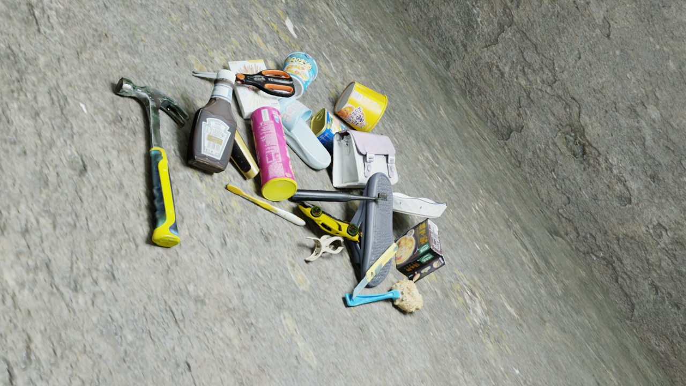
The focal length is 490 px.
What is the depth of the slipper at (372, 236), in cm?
113.1
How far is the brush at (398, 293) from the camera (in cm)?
107.4
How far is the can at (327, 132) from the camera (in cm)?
129.9
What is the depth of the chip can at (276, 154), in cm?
104.1
